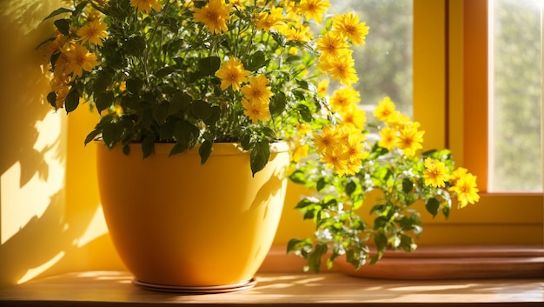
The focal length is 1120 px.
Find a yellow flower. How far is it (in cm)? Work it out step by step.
Pixel: (341, 70)
Edges: (320, 62), (358, 78)
Size in the image = √((358 - 320)² + (78 - 62)²) = 41 px
Actual size ≈ 5.3 cm
Depth = focal length · actual size / size in the image = 1120 · 5.3 / 41 = 144.8 cm
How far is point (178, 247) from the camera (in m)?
1.458
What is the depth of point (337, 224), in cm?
158.3
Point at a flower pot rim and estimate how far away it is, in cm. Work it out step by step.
Pixel: (216, 147)
Edges: (95, 142), (288, 149)
Size in the image = √((288 - 95)² + (149 - 142)²) = 193 px
Actual size ≈ 24.9 cm
Depth = focal length · actual size / size in the image = 1120 · 24.9 / 193 = 144.5 cm
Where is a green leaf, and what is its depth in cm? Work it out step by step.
Pixel: (259, 156)
Edges: (253, 175), (265, 141)
Size in the image = √((265 - 253)² + (175 - 141)²) = 36 px
Actual size ≈ 4.6 cm
Depth = focal length · actual size / size in the image = 1120 · 4.6 / 36 = 143.1 cm
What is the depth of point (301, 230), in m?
1.730
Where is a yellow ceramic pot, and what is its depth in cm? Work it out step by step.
Pixel: (192, 214)
Edges: (103, 207), (279, 219)
Size in the image = √((279 - 103)² + (219 - 207)²) = 176 px
Actual size ≈ 23.0 cm
Depth = focal length · actual size / size in the image = 1120 · 23.0 / 176 = 146.4 cm
